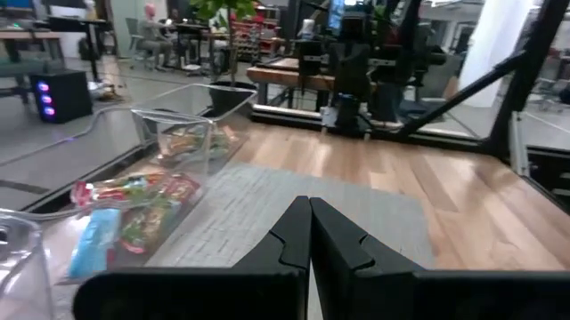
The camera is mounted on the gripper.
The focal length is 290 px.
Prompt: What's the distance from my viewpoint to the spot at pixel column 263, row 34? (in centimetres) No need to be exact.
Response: 349 centimetres

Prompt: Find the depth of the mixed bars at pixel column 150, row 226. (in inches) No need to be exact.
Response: 13 inches

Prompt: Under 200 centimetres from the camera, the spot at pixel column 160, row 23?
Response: no

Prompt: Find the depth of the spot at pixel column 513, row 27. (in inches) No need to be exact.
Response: 135 inches

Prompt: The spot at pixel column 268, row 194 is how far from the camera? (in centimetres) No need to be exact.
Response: 44 centimetres

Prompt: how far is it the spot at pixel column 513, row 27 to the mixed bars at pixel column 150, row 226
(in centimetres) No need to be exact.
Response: 456 centimetres

